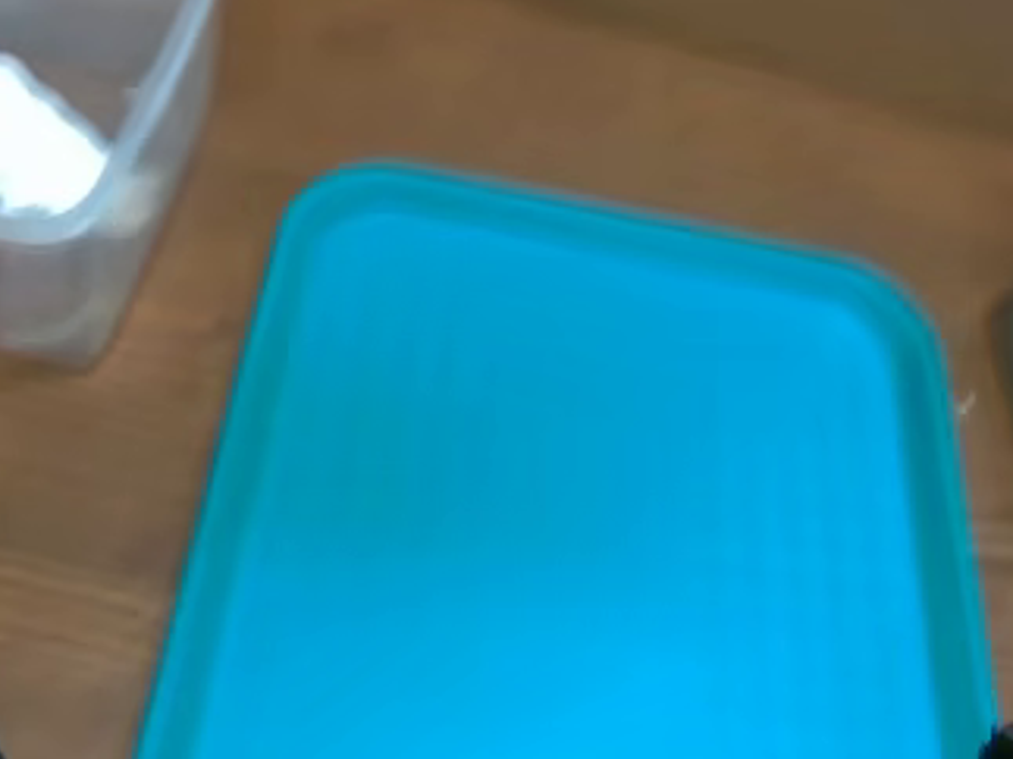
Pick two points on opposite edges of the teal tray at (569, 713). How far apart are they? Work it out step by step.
Physical size ~ 30.4 cm
Opposite edges: (189, 566), (970, 566)
Size in the image = 970 - 189 = 781 px
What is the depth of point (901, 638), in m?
0.40
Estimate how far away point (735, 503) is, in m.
0.42
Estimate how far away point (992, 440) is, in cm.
47.3
